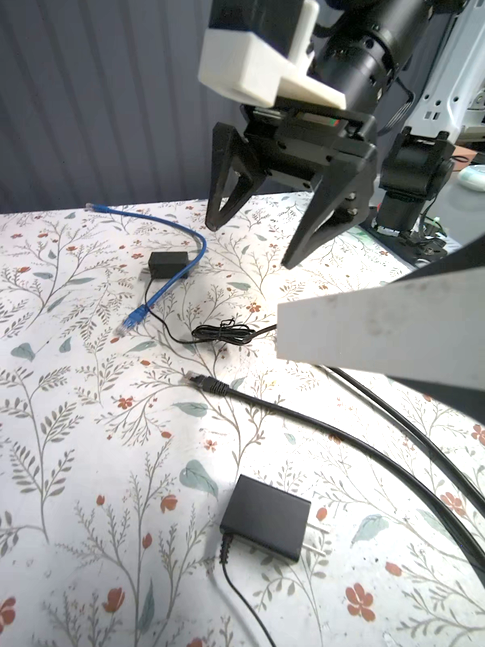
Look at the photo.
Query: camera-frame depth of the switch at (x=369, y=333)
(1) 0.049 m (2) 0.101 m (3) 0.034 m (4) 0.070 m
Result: 4
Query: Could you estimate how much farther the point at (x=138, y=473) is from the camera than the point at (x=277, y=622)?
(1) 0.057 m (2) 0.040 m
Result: 1
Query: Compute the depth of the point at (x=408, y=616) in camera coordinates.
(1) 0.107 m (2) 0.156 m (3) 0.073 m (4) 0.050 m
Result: 2
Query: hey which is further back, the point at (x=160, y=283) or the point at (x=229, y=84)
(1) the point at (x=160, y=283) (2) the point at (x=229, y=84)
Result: 1
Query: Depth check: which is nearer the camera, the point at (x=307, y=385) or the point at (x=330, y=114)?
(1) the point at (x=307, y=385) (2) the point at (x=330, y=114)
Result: 2
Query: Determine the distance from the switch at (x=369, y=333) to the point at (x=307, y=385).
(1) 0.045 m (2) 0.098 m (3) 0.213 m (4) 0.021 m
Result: 3
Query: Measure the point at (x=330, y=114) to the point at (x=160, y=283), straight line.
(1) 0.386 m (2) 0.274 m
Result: 2
